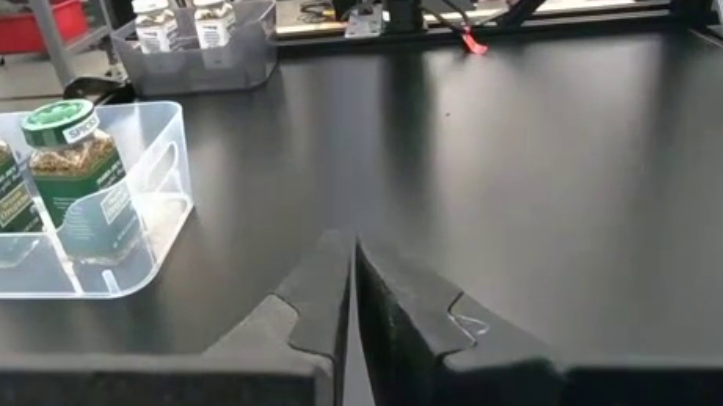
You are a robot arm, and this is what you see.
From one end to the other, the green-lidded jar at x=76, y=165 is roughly 4.2 in.
